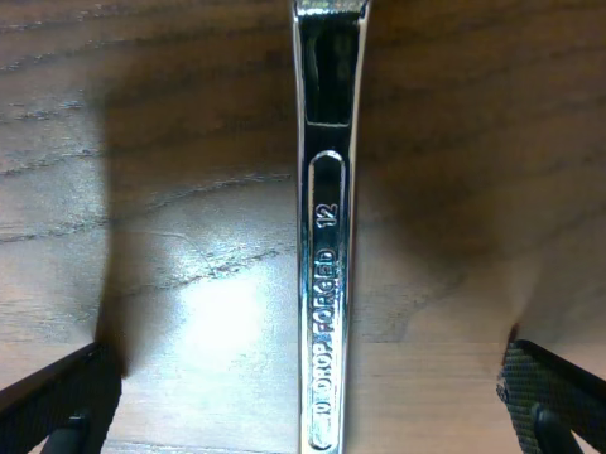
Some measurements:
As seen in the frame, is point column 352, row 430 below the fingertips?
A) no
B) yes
B) yes
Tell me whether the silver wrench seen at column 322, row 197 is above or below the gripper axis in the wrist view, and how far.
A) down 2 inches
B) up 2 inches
B) up 2 inches
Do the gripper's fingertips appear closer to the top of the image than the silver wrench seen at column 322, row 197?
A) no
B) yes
A) no
